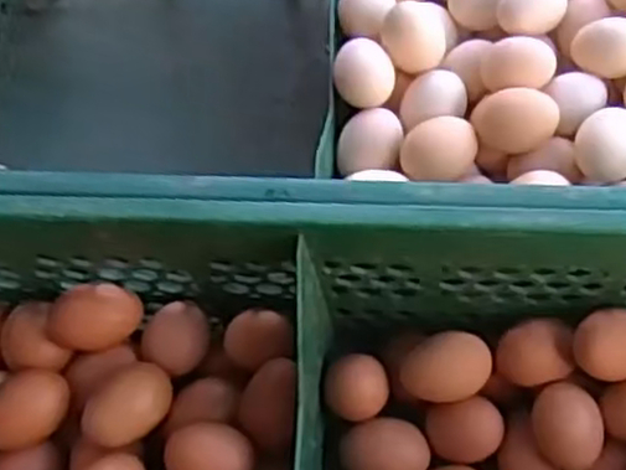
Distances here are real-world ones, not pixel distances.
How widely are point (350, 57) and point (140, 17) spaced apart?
0.28m

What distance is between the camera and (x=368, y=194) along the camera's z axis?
466 mm

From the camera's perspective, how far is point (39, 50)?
2.476 feet

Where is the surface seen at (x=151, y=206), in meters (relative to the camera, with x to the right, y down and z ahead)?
(-0.083, -0.016, 0.484)

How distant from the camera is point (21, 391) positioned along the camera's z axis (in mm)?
533

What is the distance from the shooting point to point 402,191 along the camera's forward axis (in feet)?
1.51

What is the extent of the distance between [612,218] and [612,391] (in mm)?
124

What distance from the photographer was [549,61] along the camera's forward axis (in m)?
0.54

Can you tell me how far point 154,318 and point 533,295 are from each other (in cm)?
22.9

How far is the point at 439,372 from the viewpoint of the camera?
543 millimetres

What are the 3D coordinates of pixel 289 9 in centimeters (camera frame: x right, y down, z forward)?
(-1.7, -18.7, 73.4)

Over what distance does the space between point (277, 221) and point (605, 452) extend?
24.3cm

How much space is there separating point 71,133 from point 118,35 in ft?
0.30

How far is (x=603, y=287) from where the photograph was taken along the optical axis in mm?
496

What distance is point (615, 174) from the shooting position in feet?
1.69

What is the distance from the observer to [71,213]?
19.35 inches

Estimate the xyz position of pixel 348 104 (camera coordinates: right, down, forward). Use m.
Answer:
(0.025, -0.083, 0.561)
